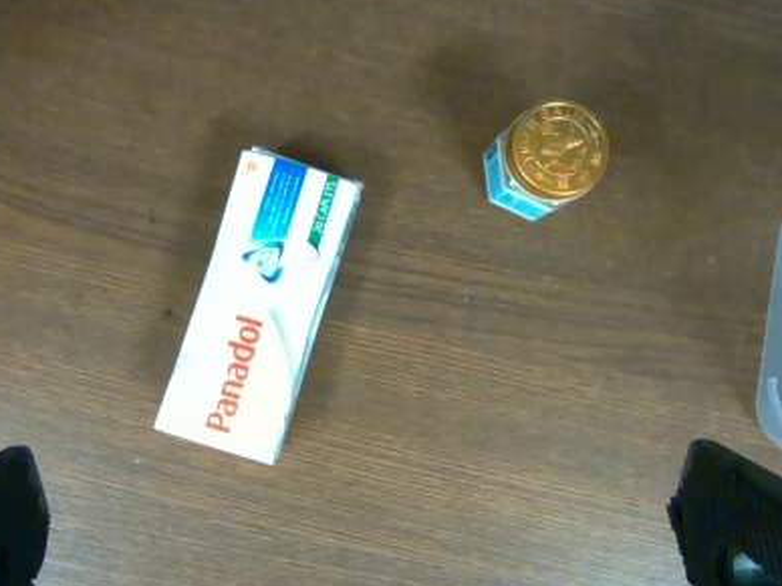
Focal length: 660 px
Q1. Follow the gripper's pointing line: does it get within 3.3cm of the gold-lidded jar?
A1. No

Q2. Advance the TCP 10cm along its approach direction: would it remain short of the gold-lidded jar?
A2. Yes

